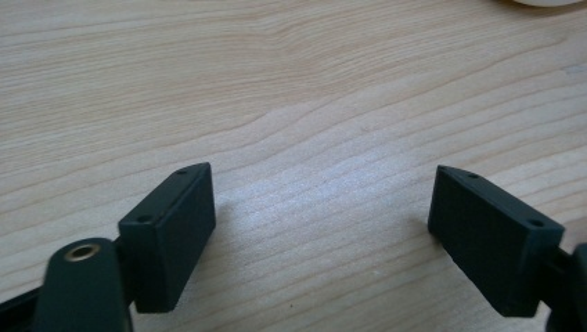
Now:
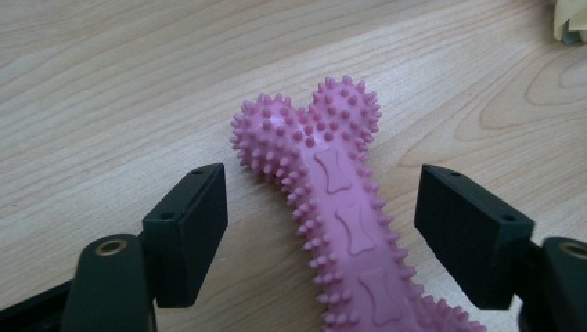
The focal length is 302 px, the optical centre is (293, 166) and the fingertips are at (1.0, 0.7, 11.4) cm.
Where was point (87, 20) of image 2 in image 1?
[338, 76]
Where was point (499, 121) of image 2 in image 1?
out of view
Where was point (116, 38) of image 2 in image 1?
[375, 99]
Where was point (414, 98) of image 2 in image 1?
out of view
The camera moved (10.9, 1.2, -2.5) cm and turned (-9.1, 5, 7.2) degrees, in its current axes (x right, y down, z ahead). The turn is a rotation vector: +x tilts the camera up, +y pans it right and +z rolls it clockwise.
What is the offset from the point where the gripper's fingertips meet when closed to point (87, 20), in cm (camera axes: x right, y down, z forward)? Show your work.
Same point in image 1: (338, 76)
Lens distortion: small
Without the rotation = (338, 76) rotated by (9.1, -5, -7.2) degrees = (298, 18)
Disparity in x = 298 - 87 = 211 px
Pixels from centre = 298 - 293 = 5 px
Depth = (focal length × move right - pixels from centre × move ahead) / disparity = (302 × 10.9 - 5 × (-2.5)) / 211 = (3291.8 - (-12.5)) / 211 = 3304.3 / 211 = 15.7 cm
Right of the camera ≈ -10.9 cm
Down from the camera ≈ -7.7 cm
Offset = (right, down, depth) - fingertips = (-10.9, -7.7, 15.7) - (1.0, 0.7, 11.4) = (-11.9, -8.4, 4.3) cm
Is that point where the fingertips would close? no
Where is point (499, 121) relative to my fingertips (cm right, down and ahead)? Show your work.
Same point in image 1: out of view, so can't triangulate
Depth by eye ≈ 14.2 cm
Right of the camera = (x - centre x) × depth / focal length = (499 - 293) × 14.2 / 302 = 9.7 cm
Down from the camera = (y - centre y) × depth / focal length = (121 - 166) × 14.2 / 302 = -2.1 cm
Offset = (right, down, depth) - fingertips = (9.7, -2.1, 14.2) - (1.0, 0.7, 11.4) = (8.7, -2.8, 2.8) cm
Is that point where the fingertips would close? no
